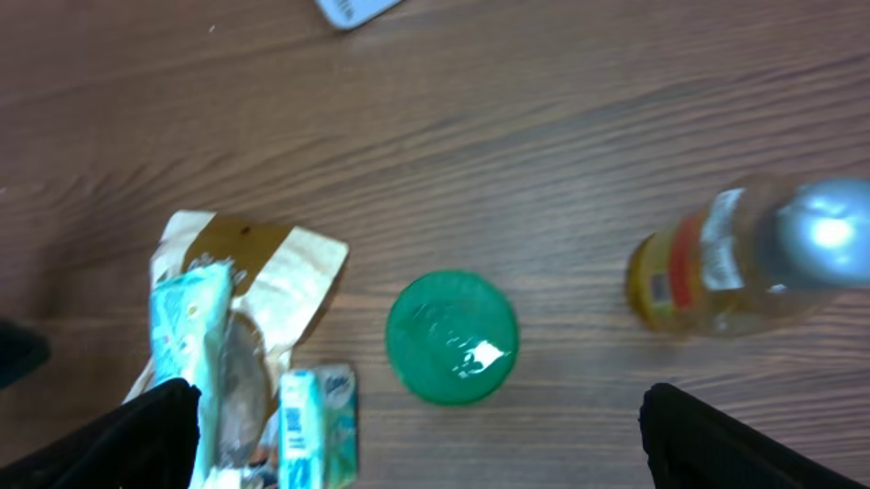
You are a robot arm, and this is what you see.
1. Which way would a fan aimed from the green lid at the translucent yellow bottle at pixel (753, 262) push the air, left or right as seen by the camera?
Right.
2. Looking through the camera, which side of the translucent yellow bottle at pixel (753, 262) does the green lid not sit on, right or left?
Right.
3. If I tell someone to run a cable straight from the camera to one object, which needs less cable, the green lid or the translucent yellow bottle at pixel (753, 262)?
The translucent yellow bottle.
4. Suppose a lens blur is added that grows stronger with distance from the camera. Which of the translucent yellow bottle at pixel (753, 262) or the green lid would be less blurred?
The translucent yellow bottle.
